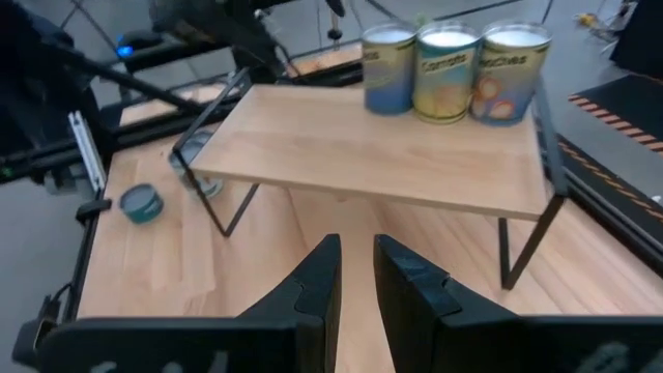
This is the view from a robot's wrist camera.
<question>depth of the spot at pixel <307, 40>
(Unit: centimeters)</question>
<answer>About 271.4 cm.</answer>
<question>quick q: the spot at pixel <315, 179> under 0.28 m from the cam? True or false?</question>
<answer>false</answer>
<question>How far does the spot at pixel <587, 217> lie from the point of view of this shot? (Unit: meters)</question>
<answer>The spot at pixel <587, 217> sits about 0.465 m away.</answer>
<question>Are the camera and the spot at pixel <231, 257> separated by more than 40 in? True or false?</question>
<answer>false</answer>
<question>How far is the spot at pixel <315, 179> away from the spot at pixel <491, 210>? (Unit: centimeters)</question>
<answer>Around 18.2 cm.</answer>
